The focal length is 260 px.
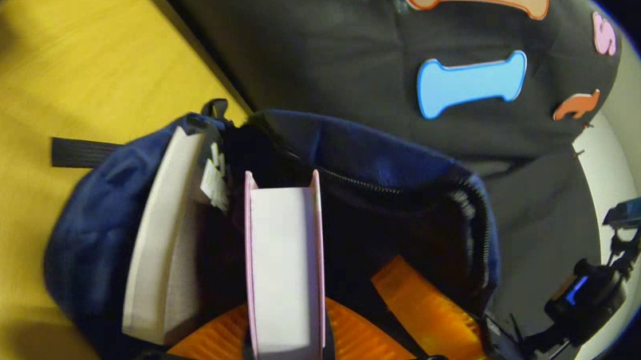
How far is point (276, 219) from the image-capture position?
0.121m

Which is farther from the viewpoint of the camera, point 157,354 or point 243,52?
point 243,52

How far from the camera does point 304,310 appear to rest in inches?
4.15

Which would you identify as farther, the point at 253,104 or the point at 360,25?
the point at 253,104

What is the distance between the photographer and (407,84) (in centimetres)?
38.4

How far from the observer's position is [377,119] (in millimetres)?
454

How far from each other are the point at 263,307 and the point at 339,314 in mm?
40

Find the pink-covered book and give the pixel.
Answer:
(285, 273)

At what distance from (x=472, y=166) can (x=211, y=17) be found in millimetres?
689

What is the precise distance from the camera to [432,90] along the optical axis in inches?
15.59

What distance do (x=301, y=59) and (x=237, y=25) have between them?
0.112 meters

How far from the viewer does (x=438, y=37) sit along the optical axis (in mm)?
299

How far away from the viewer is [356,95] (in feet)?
1.332

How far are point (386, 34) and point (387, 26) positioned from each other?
1.5 centimetres

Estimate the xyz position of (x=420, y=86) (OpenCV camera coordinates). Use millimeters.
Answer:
(174, -182, 388)

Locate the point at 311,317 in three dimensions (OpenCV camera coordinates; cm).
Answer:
(-0.3, 7.3, 10.4)

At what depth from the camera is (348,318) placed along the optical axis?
0.110 meters

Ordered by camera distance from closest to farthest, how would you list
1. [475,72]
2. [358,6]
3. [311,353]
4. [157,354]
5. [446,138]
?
[157,354]
[311,353]
[358,6]
[475,72]
[446,138]

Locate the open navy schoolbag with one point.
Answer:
(399,178)
